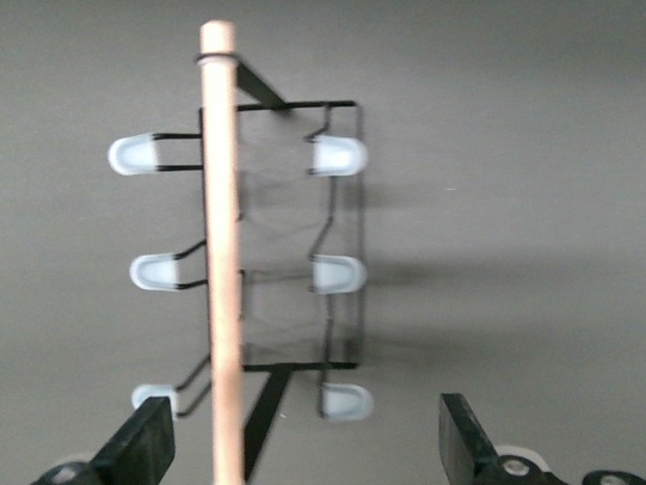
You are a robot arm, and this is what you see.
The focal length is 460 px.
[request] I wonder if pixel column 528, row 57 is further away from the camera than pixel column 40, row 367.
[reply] No
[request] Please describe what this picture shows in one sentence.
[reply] A dark wire rack with pale-tipped prongs and a light wooden rod stands against a plain grey background, with two dark gripper fingers visible at the lower edge.
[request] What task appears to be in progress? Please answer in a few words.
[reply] Possibly reaching towards a wire rack
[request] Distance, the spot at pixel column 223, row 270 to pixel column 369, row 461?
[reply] 28.5 centimetres
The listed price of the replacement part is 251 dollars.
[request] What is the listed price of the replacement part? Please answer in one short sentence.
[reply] The listed price is 251 dollars.
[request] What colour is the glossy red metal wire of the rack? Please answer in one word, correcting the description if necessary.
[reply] Black
